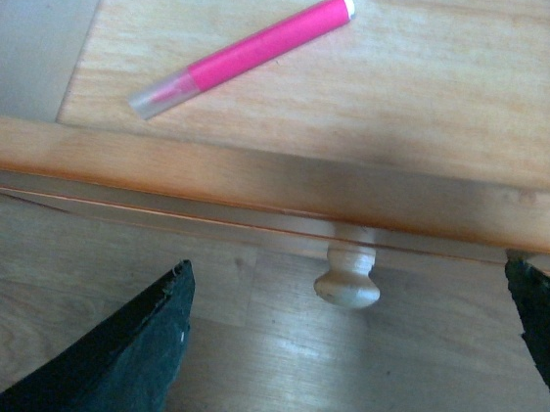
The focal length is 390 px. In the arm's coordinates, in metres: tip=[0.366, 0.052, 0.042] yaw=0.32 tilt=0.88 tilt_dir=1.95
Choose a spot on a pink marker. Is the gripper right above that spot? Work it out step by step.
Pink marker: at (250, 52)
Spot straight below the gripper: (343, 285)
Error right in the picture ~ -0.047 m
Error up in the picture ~ 0.120 m
Picture right, in the arm's axes = (cos(yaw), sin(yaw)) = (cos(0.32), sin(0.32)) = (0.949, 0.315)
Picture up, in the arm's axes = (-sin(yaw), cos(yaw)) = (-0.315, 0.949)
Move = error right * picture right + error up * picture up = -0.047 * (0.949, 0.315) + 0.120 * (-0.315, 0.949) = (-0.082, 0.099) m
Target = tip + move = (0.366, 0.052) + (-0.082, 0.099) = (0.284, 0.151) m
Distance to move = sqrt((-0.082)**2 + 0.099**2) = 0.129 m
Lined up (within 0.02 m)? 0.129 >= 0.02, so no
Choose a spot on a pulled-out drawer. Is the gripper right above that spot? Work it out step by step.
Pulled-out drawer: at (411, 192)
Spot straight below the gripper: (343, 285)
Error right in the picture ~ 0.015 m
Error up in the picture ~ 0.013 m
Picture right, in the arm's axes = (cos(yaw), sin(yaw)) = (cos(0.32), sin(0.32)) = (0.949, 0.315)
Picture up, in the arm's axes = (-sin(yaw), cos(yaw)) = (-0.315, 0.949)
Move = error right * picture right + error up * picture up = 0.015 * (0.949, 0.315) + 0.013 * (-0.315, 0.949) = (0.010, 0.017) m
Target = tip + move = (0.366, 0.052) + (0.010, 0.017) = (0.376, 0.069) m
Distance to move = sqrt(0.010**2 + 0.017**2) = 0.01972 m
Lined up (within 0.02 m)? 0.01972 < 0.02, so yes
